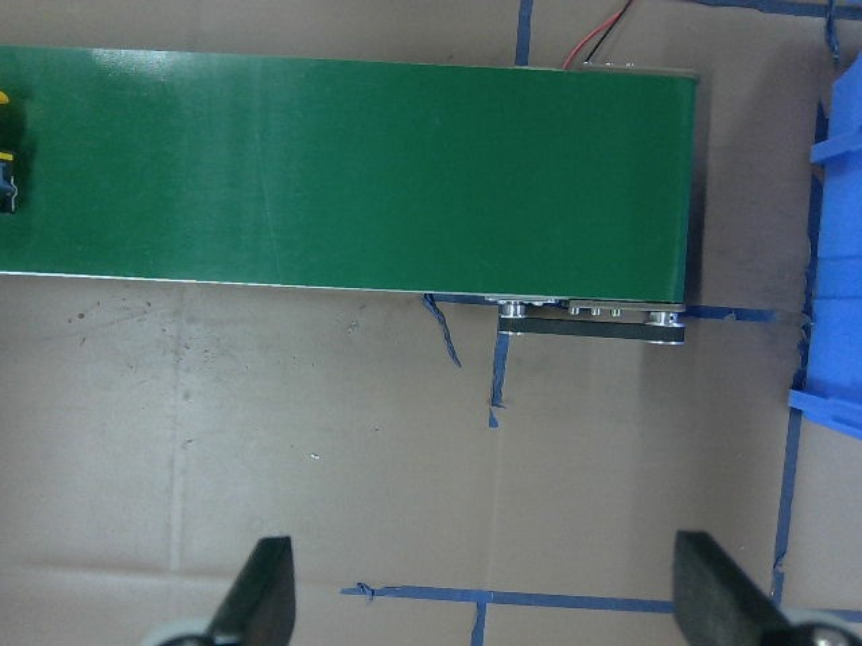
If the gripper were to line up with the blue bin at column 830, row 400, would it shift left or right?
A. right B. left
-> A
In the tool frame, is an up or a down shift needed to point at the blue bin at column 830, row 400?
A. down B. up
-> A
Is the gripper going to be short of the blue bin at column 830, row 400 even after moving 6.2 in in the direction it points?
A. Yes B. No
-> A
